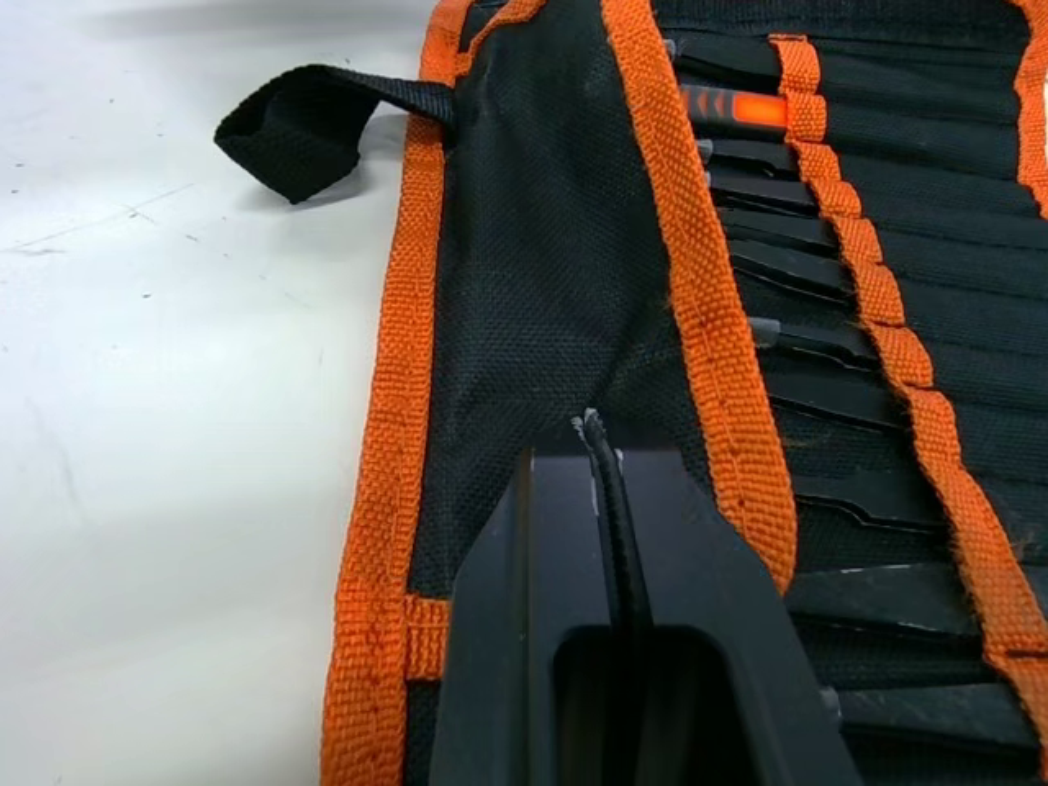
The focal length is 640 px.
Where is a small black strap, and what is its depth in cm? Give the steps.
Pixel: (297, 130)
Edge pixels: (239, 163), (408, 80)
Size in the image = √((408 - 239)² + (163 - 80)²) = 188 px
Actual size ≈ 4.0 cm
Depth = focal length · actual size / size in the image = 640 · 4.0 / 188 = 13.6 cm
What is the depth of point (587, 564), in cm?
6.2
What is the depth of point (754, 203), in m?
0.141
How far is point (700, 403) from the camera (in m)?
0.101
